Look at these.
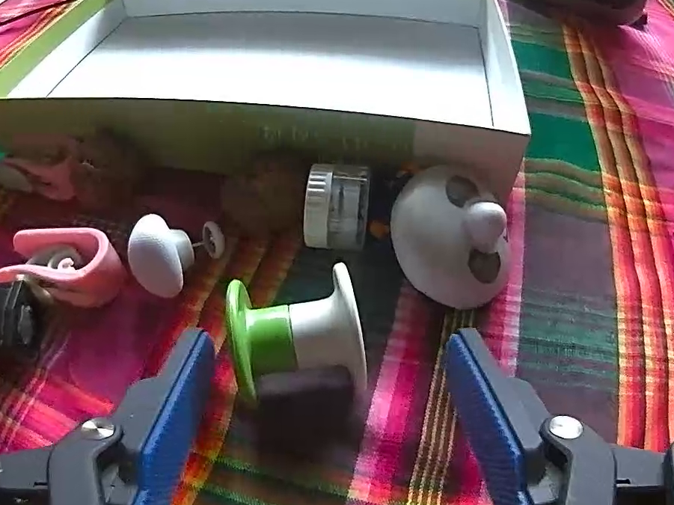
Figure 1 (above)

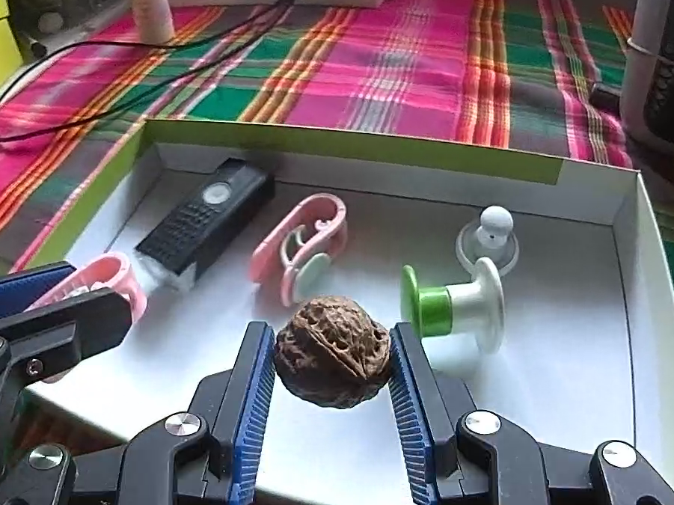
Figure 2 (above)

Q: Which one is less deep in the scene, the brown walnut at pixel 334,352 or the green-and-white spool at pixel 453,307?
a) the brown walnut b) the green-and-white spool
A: a
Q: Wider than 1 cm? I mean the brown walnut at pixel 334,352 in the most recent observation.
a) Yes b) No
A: a
